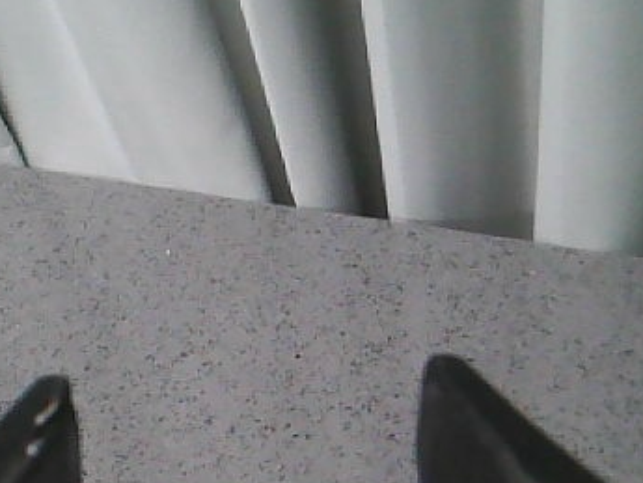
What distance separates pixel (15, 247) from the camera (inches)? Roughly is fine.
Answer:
23 inches.
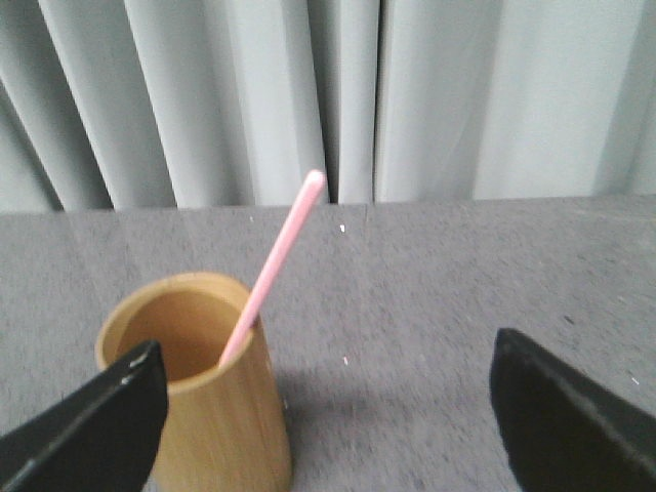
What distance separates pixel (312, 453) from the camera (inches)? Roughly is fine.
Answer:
13 inches.
